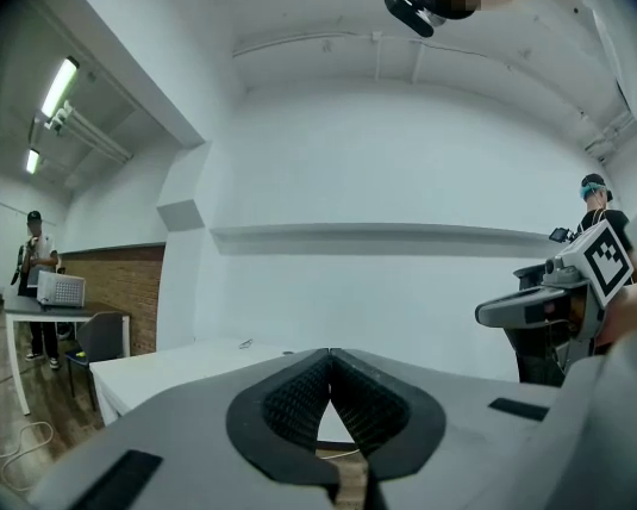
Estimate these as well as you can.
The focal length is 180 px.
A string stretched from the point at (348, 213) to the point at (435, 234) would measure 611 mm.
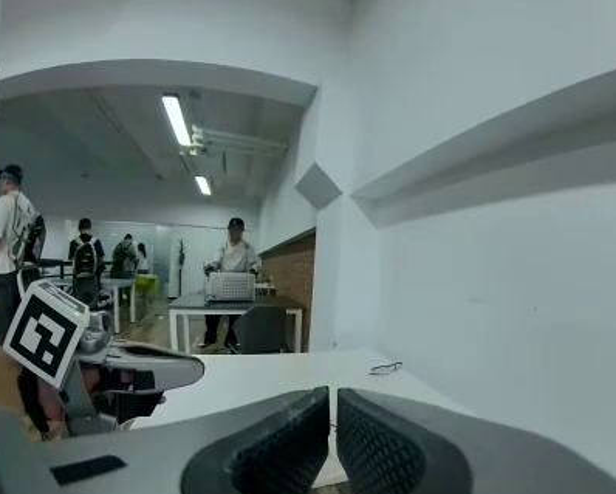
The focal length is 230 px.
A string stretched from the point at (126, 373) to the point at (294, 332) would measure 2235 mm.
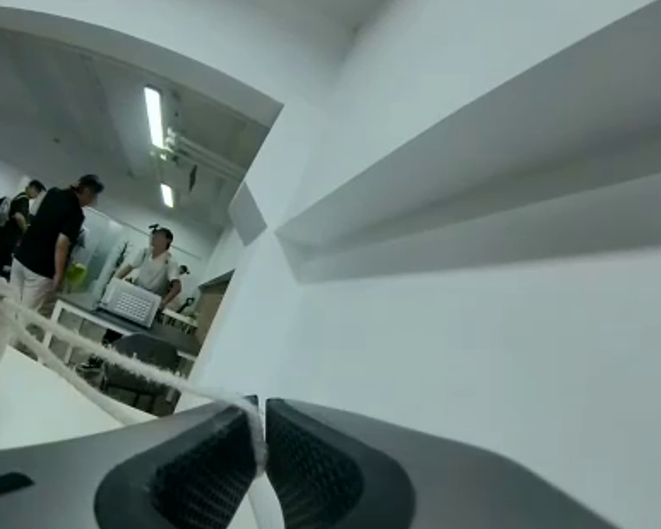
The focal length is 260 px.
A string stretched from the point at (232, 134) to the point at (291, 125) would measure 2599 mm.
